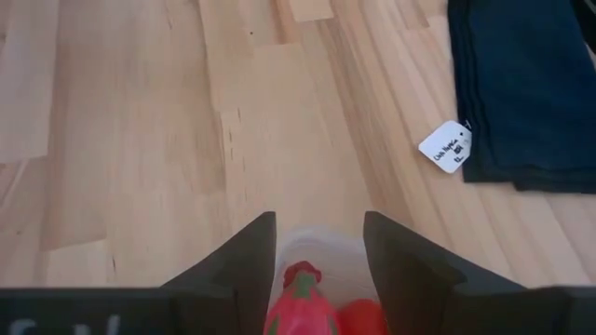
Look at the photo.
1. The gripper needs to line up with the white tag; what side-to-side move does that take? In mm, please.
right by 117
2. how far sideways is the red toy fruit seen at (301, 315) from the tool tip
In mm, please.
left by 8
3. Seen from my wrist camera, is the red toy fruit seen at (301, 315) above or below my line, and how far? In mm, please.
down by 76
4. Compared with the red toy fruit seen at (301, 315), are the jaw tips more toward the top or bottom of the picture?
top
